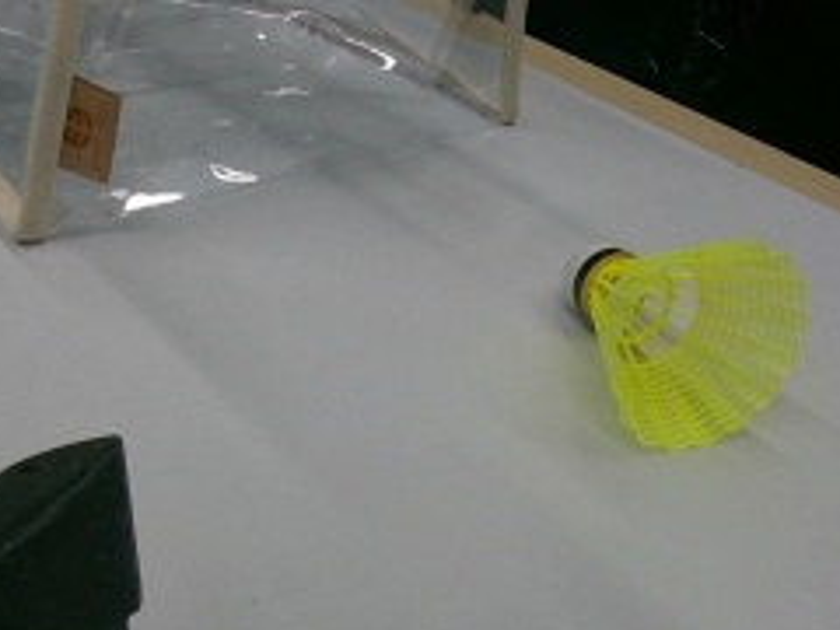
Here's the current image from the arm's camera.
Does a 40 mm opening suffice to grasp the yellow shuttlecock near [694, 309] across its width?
No.
